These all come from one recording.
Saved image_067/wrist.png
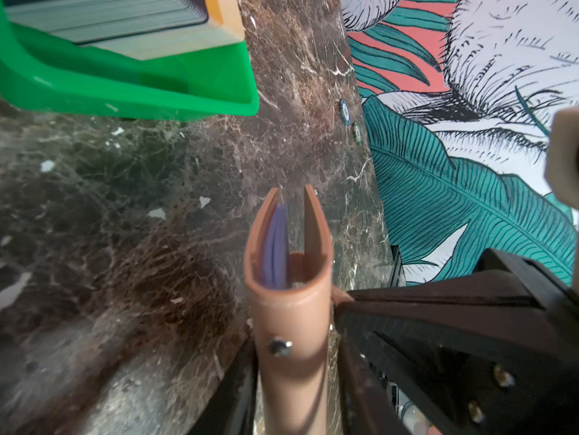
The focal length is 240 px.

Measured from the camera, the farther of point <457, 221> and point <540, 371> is point <457, 221>.
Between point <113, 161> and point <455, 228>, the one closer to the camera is point <113, 161>.
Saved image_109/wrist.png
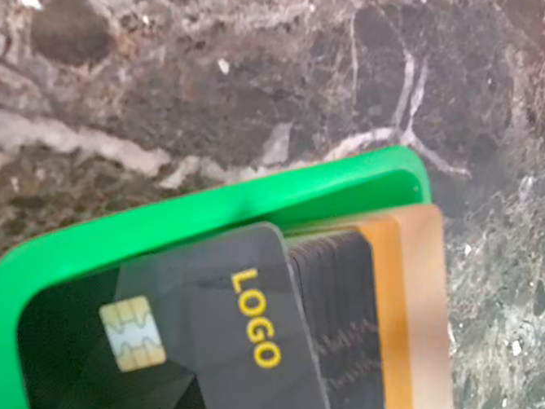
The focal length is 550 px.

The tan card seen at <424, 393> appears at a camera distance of 116 mm.
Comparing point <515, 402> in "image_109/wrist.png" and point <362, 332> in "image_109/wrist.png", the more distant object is point <515, 402> in "image_109/wrist.png".
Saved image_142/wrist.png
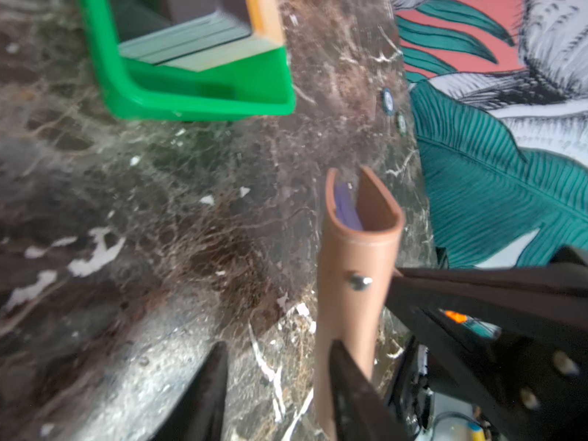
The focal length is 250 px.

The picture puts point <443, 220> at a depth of 599 mm.
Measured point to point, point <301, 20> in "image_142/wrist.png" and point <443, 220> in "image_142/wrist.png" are 531 mm apart.
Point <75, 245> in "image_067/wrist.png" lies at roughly 92 mm from the camera.
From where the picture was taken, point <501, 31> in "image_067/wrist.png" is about 432 mm away.
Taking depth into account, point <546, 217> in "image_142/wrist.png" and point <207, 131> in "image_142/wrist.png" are 635 mm apart.
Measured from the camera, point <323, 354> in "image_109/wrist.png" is 93 mm away.
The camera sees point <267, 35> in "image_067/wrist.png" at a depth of 223 mm.
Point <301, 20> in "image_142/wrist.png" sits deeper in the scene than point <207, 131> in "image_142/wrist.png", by 86 mm.
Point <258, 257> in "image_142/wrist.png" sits 165 mm from the camera.
